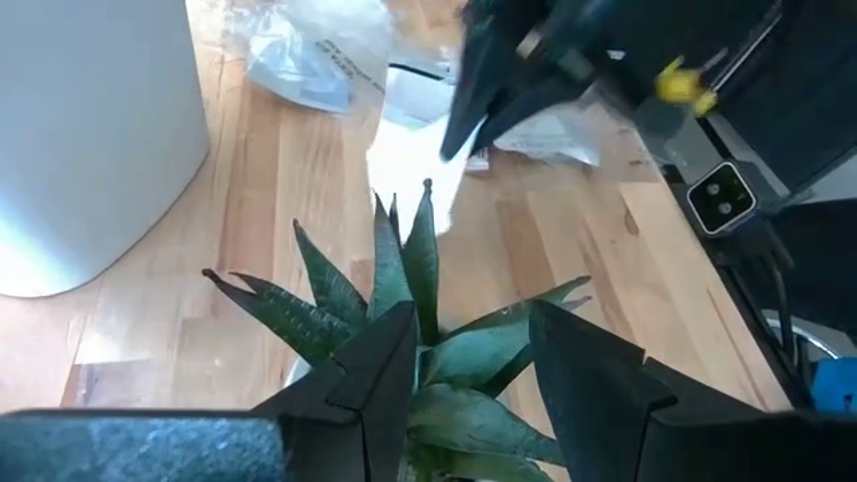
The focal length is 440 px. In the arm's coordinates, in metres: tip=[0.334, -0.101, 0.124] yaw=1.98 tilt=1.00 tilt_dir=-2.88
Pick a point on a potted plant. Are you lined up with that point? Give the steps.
Potted plant: pixel (390, 279)
Where the gripper would land if it went straight down: (441, 366)
Error right in the picture ≈ -0.018 m
Error up in the picture ≈ 0.026 m
Picture right, in the arm's axes = (cos(yaw), sin(yaw)) = (cos(1.98), sin(1.98)) = (-0.398, 0.917)
Picture up, in the arm's axes = (-sin(yaw), cos(yaw)) = (-0.917, -0.398)
Move = error right · picture right + error up · picture up = -0.018 · (-0.398, 0.917) + 0.026 · (-0.917, -0.398) = (-0.017, -0.027) m
Goal = tip + move = (0.334, -0.101) + (-0.017, -0.027) = (0.317, -0.128) m
Distance to move = √((-0.017)² + (-0.027)²) = 0.032 m
Lined up (within 0.02 m)? 0.032 ≥ 0.02, so no
